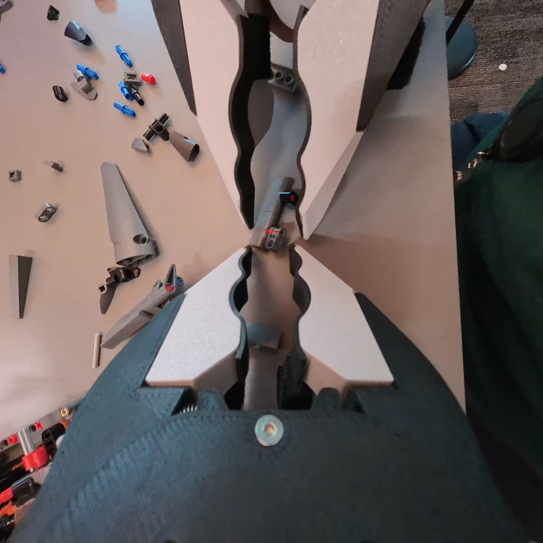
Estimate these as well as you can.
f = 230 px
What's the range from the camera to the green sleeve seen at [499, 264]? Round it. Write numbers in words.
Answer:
twelve centimetres
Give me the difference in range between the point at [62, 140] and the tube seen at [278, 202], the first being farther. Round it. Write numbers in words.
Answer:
three centimetres
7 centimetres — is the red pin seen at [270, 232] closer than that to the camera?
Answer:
nope
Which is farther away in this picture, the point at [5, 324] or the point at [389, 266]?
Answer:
the point at [5, 324]
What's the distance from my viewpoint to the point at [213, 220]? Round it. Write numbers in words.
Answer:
sixteen centimetres
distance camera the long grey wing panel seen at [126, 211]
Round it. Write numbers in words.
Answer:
sixteen centimetres
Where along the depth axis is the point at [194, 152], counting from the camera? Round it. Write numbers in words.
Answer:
seventeen centimetres
